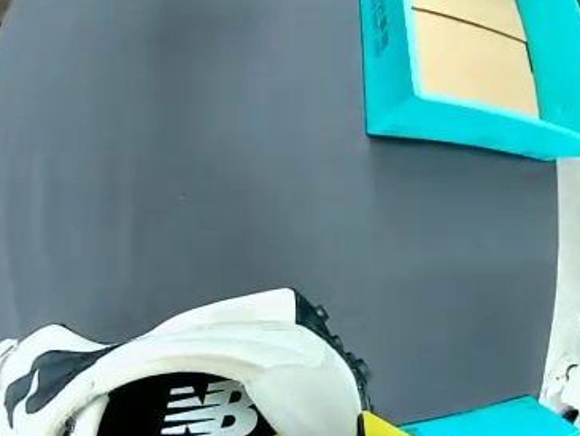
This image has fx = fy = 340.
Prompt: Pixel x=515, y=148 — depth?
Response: Pixel x=515, y=148 has a depth from the camera of 14.9 in.

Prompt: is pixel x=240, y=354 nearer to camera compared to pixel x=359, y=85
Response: Yes

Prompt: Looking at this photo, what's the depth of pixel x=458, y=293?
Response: From the lens, pixel x=458, y=293 is about 15.5 in away.

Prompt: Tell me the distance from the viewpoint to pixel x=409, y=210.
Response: Pixel x=409, y=210 appears at a camera distance of 15.5 in.

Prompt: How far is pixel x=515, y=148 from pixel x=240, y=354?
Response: Pixel x=515, y=148 and pixel x=240, y=354 sit about 17.8 in from each other.

